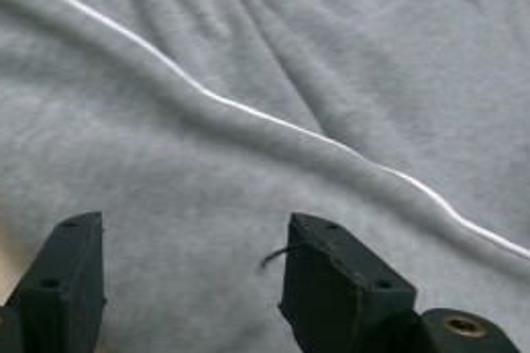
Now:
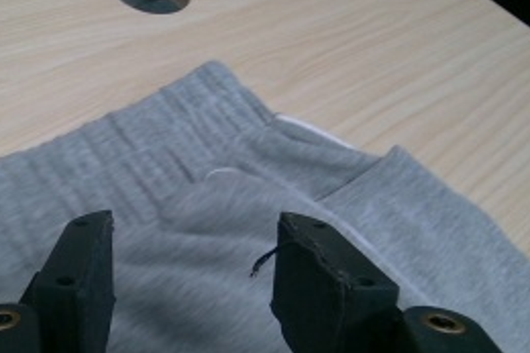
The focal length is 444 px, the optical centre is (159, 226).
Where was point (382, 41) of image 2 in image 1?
out of view
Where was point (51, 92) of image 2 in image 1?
out of view
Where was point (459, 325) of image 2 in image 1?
on the gripper
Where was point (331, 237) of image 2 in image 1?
on the gripper
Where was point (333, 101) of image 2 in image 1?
out of view
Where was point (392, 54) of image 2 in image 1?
out of view
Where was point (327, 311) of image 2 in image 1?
on the gripper
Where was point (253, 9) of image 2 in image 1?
out of view
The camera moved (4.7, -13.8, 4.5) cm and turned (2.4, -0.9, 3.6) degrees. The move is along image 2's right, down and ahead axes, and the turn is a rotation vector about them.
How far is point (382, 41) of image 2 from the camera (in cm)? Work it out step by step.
In image 1: out of view, so can't triangulate
Depth by eye ≈ 28.9 cm
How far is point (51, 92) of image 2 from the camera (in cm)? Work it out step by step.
In image 1: out of view, so can't triangulate
Depth by eye ≈ 22.0 cm
